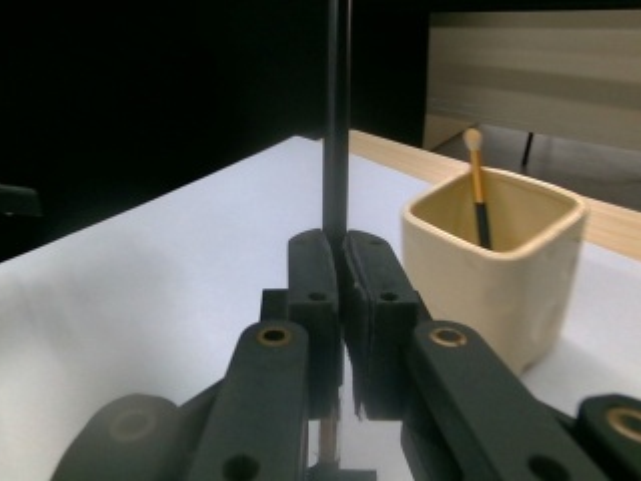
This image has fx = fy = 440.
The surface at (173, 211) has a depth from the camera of 55 cm.
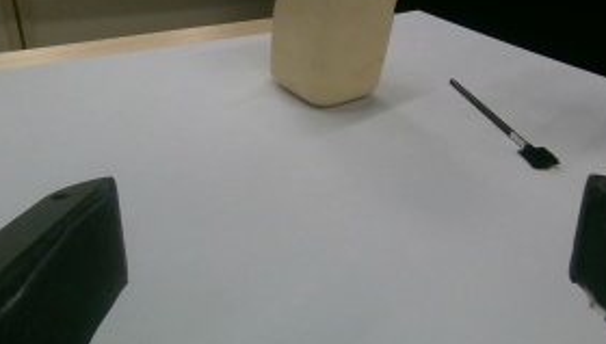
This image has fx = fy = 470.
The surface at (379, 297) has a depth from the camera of 24 cm.
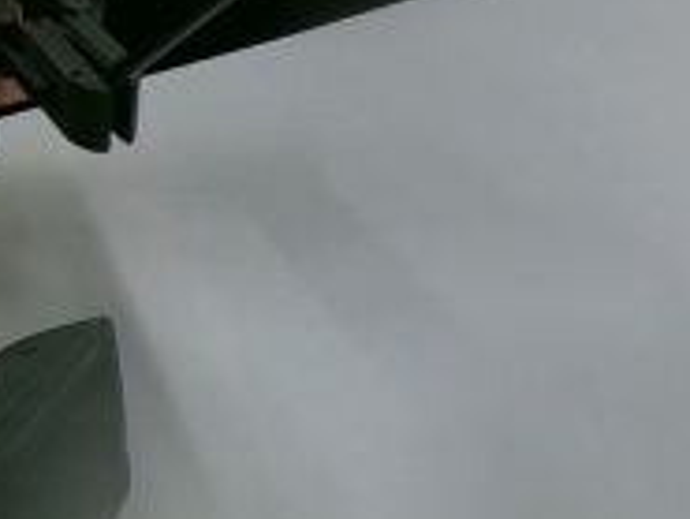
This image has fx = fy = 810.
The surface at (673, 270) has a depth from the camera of 29 cm.
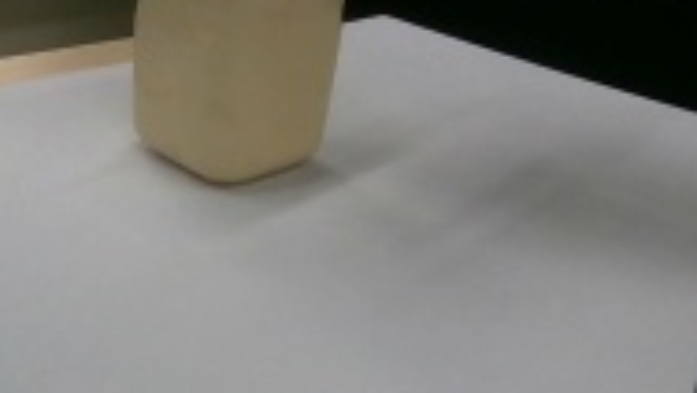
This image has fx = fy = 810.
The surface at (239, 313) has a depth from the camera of 30 cm.
